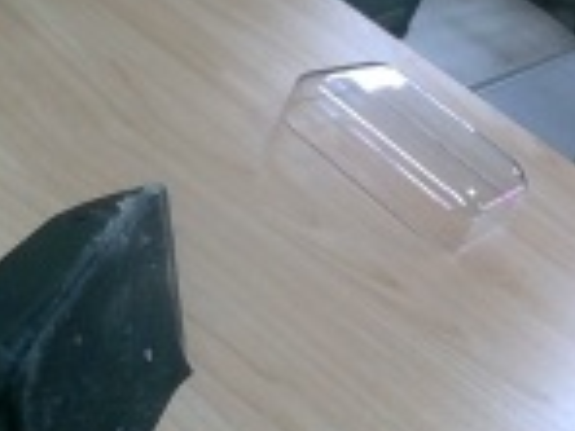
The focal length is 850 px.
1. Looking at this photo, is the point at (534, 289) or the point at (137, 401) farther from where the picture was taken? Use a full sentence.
Given the point at (534, 289) and the point at (137, 401), the farther one from the lens is the point at (534, 289).
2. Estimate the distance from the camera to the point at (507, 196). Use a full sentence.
The range from the camera to the point at (507, 196) is 46.5 centimetres.
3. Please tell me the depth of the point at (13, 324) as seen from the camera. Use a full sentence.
The distance from the camera to the point at (13, 324) is 7.2 centimetres.
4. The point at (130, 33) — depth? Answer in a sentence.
The distance from the camera to the point at (130, 33) comes out to 50.9 centimetres.
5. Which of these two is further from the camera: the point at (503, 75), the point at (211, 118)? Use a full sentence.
Comparing the point at (211, 118) and the point at (503, 75), the more distant object is the point at (503, 75).
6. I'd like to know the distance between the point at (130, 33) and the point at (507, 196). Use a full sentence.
The straight-line distance between the point at (130, 33) and the point at (507, 196) is 23.4 centimetres.
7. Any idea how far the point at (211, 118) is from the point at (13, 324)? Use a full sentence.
The estimated distance from the point at (13, 324) to the point at (211, 118) is 39.7 centimetres.
